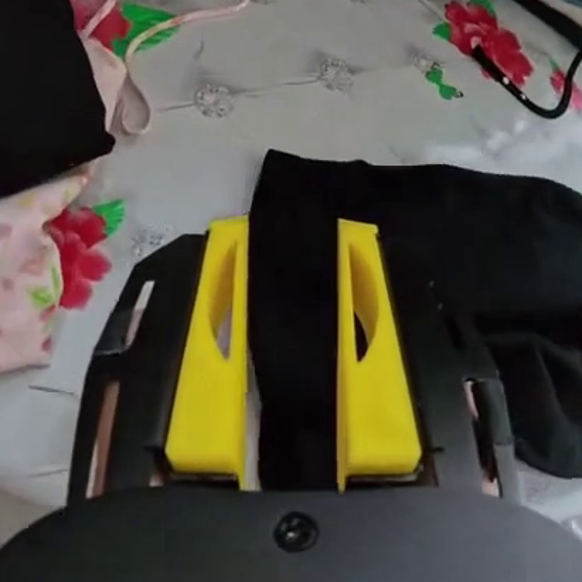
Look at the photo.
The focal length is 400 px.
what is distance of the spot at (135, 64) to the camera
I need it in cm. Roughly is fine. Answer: 31 cm
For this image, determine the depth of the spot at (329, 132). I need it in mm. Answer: 359 mm
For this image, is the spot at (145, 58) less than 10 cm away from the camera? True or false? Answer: false
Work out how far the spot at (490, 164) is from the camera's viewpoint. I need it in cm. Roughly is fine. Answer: 41 cm
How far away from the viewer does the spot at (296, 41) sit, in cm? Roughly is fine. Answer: 36 cm
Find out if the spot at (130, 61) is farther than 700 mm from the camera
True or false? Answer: false
